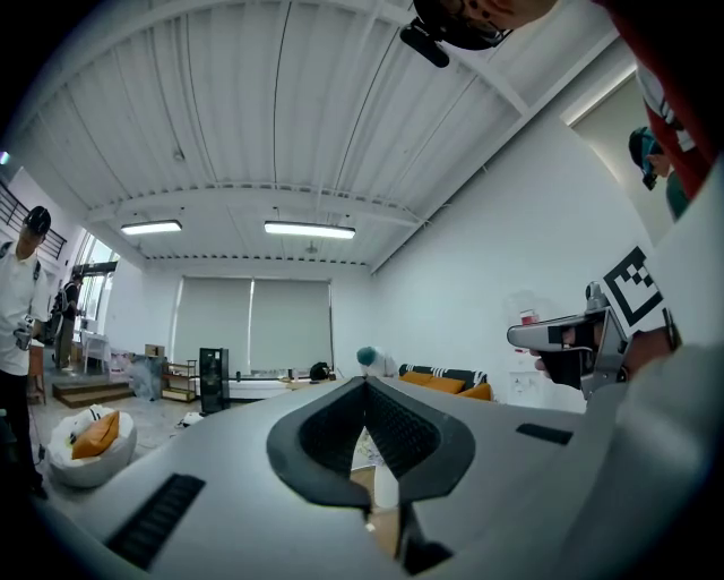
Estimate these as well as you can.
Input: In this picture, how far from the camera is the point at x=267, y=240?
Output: 2.630 m
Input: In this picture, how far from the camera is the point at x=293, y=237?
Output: 2.658 m
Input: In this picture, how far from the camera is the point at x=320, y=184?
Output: 1.646 m
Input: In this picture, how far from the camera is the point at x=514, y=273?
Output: 1.253 m
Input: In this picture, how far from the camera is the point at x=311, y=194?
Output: 1.835 m
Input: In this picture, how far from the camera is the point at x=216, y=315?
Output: 2.779 m
